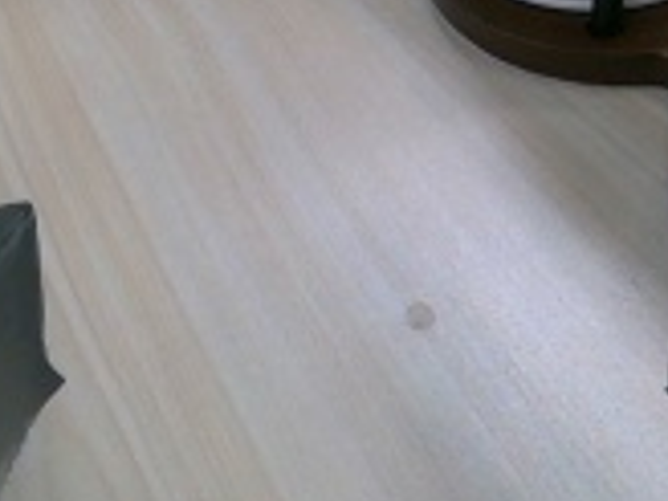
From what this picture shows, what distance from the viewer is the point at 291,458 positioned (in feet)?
0.578

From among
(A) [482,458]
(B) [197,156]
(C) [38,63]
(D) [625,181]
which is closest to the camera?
(A) [482,458]

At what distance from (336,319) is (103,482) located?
0.058 meters

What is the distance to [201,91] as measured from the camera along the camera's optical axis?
9.38 inches

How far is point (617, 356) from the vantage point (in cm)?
17.4

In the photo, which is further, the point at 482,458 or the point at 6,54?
the point at 6,54

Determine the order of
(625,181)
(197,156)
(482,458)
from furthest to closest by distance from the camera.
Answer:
1. (197,156)
2. (625,181)
3. (482,458)

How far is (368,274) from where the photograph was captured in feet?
0.641

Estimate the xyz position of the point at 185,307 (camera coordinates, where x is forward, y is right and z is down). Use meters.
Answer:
(0.201, -0.034, 0.013)

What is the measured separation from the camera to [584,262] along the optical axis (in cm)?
18.6

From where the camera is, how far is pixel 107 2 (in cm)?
27.0

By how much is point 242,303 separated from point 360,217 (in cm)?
3.3

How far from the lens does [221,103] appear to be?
0.234 m

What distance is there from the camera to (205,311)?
19.9cm

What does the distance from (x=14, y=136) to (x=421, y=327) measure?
13.2cm

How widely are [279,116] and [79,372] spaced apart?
0.267 feet

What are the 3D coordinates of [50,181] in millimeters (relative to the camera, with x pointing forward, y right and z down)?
(232, -76, -19)

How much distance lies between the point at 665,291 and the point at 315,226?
76mm

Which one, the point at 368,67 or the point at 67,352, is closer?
the point at 67,352

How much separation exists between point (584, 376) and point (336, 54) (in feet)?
0.358

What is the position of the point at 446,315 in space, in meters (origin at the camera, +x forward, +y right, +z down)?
(0.186, 0.023, 0.013)

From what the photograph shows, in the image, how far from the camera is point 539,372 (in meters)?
0.175
